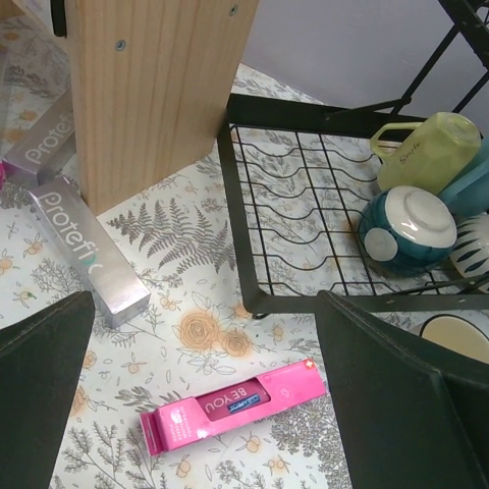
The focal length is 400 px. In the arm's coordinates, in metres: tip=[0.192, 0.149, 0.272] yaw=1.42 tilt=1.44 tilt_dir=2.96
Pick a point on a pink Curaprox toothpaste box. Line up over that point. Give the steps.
Pink Curaprox toothpaste box: at (179, 423)
Where the gripper would land: (150, 415)
Offset right in the picture ≈ 0.024 m
Offset up in the picture ≈ -0.009 m
Picture right, in the arm's axes = (cos(yaw), sin(yaw)) = (cos(1.42), sin(1.42)) = (0.150, 0.989)
Picture up, in the arm's axes = (-sin(yaw), cos(yaw)) = (-0.989, 0.150)
Move = offset right × picture right + offset up × picture up = 0.024 × (0.150, 0.989) + (-0.009) × (-0.989, 0.150) = (0.013, 0.022) m
Target = tip + move = (0.192, 0.149) + (0.013, 0.022) = (0.205, 0.171) m
Distance to move = √(0.013² + 0.022²) = 0.026 m
Lined up already (within 0.02 m)? 0.026 ≥ 0.02, so no
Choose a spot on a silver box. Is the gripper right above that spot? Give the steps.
Silver box: at (79, 236)
Where the gripper would land: (150, 415)
Offset right in the picture ≈ -0.085 m
Offset up in the picture ≈ 0.162 m
Picture right, in the arm's axes = (cos(yaw), sin(yaw)) = (cos(1.42), sin(1.42)) = (0.150, 0.989)
Picture up, in the arm's axes = (-sin(yaw), cos(yaw)) = (-0.989, 0.150)
Move = offset right × picture right + offset up × picture up = -0.085 × (0.150, 0.989) + 0.162 × (-0.989, 0.150) = (-0.173, -0.060) m
Target = tip + move = (0.192, 0.149) + (-0.173, -0.060) = (0.019, 0.089) m
Distance to move = √((-0.173)² + (-0.060)²) = 0.183 m
Lined up (within 0.02 m)? 0.183 ≥ 0.02, so no
